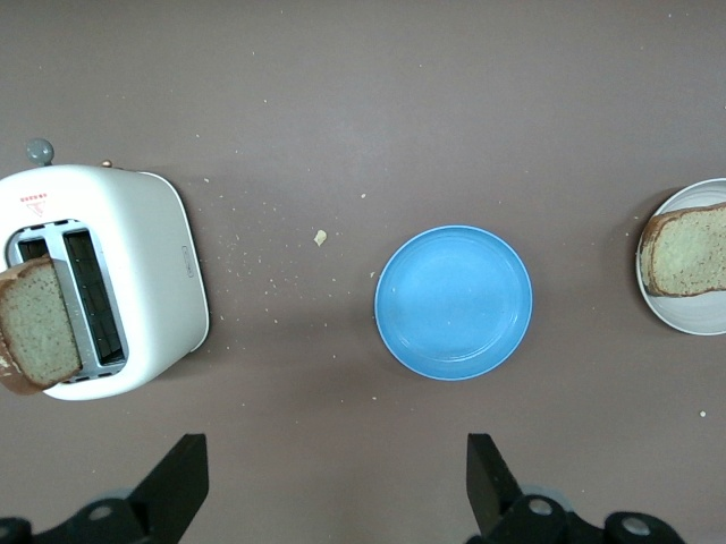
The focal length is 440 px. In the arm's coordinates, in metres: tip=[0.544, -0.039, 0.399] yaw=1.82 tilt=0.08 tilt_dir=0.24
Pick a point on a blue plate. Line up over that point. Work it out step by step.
Blue plate: pixel (455, 288)
Spot straight below the gripper: (358, 271)
Error right in the image ~ 0.123 m
Error up in the image ~ -0.023 m
Image right, in the arm's axes = (cos(yaw), sin(yaw)) = (cos(1.82), sin(1.82)) = (-0.247, 0.969)
Image up, in the arm's axes = (-sin(yaw), cos(yaw)) = (-0.969, -0.247)
Move = error right * image right + error up * image up = 0.123 * (-0.247, 0.969) + (-0.023) * (-0.969, -0.247) = (-0.008, 0.125) m
Target = tip + move = (0.544, -0.039) + (-0.008, 0.125) = (0.536, 0.086) m
Length of the move = sqrt((-0.008)**2 + 0.125**2) = 0.125 m
Lined up before moving (within 0.02 m)? 0.125 >= 0.02, so no
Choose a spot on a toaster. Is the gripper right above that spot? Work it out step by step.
Toaster: pixel (111, 226)
Spot straight below the gripper: (358, 271)
Error right in the image ~ -0.219 m
Error up in the image ~ 0.073 m
Image right, in the arm's axes = (cos(yaw), sin(yaw)) = (cos(1.82), sin(1.82)) = (-0.247, 0.969)
Image up, in the arm's axes = (-sin(yaw), cos(yaw)) = (-0.969, -0.247)
Move = error right * image right + error up * image up = -0.219 * (-0.247, 0.969) + 0.073 * (-0.969, -0.247) = (-0.017, -0.230) m
Target = tip + move = (0.544, -0.039) + (-0.017, -0.230) = (0.527, -0.269) m
Length of the move = sqrt((-0.017)**2 + (-0.230)**2) = 0.231 m
Lined up (within 0.02 m)? 0.231 >= 0.02, so no
